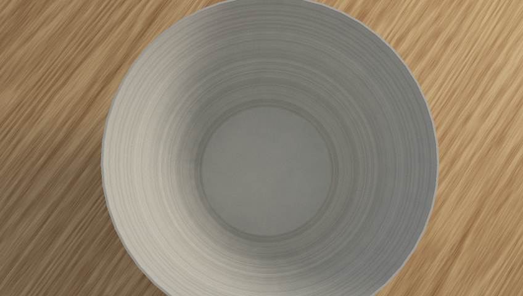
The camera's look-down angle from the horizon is 81°.
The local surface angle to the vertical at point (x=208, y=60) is 27°.
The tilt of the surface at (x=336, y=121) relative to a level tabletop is 60°.
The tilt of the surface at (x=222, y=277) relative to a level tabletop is 63°.
